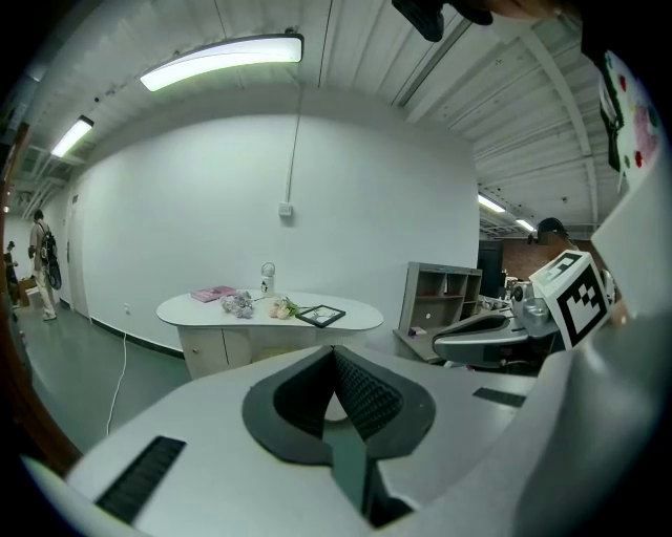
Q: If I'm looking through this camera, how far away is the spot at pixel x=327, y=153?
A: Roughly 1055 millimeters.
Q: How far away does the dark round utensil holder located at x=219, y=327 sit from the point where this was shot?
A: I can't see the dark round utensil holder here.
Q: Any table in view? True or false?
A: true
